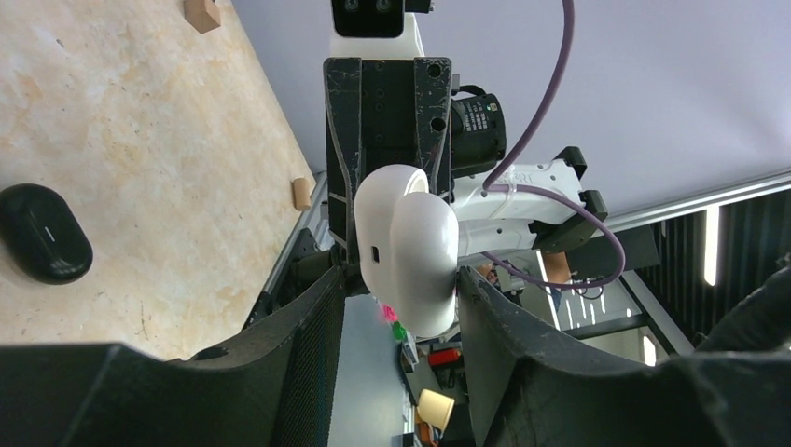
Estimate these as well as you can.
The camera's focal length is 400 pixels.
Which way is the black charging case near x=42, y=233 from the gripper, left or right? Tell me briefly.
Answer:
Should be left.
